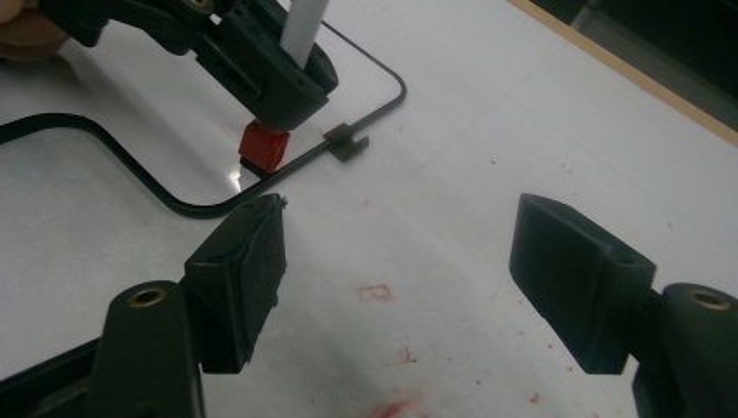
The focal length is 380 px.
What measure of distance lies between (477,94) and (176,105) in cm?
19.3

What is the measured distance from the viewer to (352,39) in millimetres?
263

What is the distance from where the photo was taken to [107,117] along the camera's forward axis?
0.166 m

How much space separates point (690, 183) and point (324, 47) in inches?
11.09

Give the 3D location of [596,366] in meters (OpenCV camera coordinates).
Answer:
(0.044, 0.030, 0.072)

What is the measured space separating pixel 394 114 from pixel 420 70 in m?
0.058

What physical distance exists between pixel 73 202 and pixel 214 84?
8.8 centimetres

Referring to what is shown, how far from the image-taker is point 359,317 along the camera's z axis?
149 mm

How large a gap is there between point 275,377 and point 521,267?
0.292ft

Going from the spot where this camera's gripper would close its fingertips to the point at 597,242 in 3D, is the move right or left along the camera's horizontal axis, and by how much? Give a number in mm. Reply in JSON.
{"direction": "right", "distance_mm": 34}

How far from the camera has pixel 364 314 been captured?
15.1cm

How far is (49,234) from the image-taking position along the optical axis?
0.134 metres

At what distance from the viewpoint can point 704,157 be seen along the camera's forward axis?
1.003ft

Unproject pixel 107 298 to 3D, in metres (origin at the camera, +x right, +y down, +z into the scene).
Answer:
(-0.089, 0.031, 0.128)

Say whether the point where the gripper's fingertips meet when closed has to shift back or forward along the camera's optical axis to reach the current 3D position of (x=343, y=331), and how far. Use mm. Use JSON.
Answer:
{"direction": "forward", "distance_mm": 32}

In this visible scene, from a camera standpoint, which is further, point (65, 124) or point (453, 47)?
point (453, 47)

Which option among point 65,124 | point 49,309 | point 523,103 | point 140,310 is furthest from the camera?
point 523,103

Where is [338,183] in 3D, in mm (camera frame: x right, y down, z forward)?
(-15, -12, 185)

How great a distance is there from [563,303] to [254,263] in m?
0.064

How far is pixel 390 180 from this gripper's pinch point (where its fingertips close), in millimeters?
87

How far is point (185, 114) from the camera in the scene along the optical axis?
18.0 centimetres

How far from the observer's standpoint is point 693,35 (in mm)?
1281

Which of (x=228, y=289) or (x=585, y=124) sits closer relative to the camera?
(x=228, y=289)

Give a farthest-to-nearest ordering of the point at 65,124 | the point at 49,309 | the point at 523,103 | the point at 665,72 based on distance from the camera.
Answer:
the point at 665,72 > the point at 523,103 > the point at 65,124 > the point at 49,309

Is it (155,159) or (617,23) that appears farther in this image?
(617,23)

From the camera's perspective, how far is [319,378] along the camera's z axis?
0.434 ft

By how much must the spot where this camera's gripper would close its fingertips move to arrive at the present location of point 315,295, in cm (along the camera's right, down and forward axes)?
(-2.9, 2.8, 3.7)
